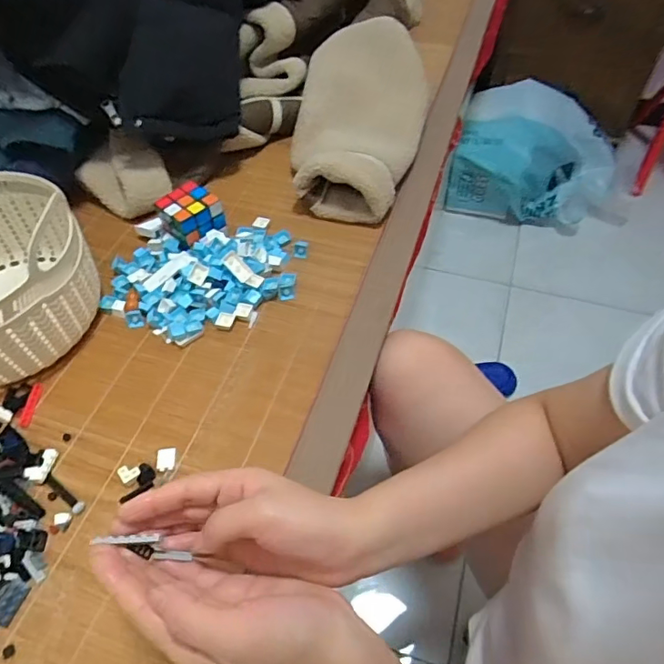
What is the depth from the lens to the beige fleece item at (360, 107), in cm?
75.0
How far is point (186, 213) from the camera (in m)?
0.612
